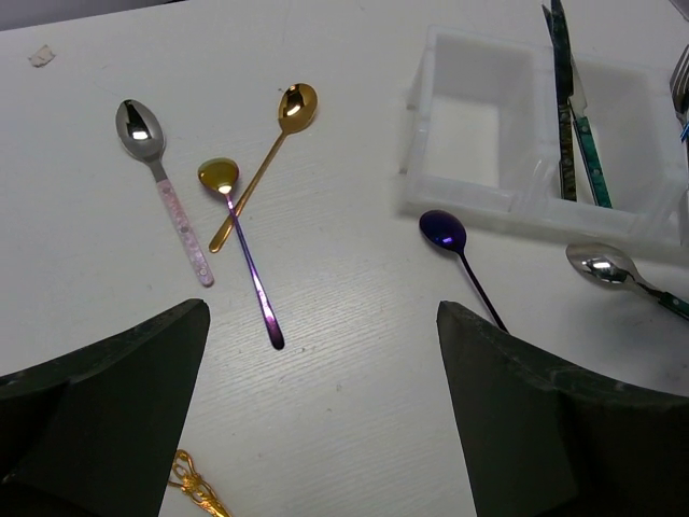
Determine the axial distance between the fingertips and the knife at (565, 108). Answer in cm. Format: JSON
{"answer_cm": 31.3}
Sideways distance, fingertips to the knife at (565, 108) (cm)? Format: JSON Use signs: + is right.
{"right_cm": 23.7}
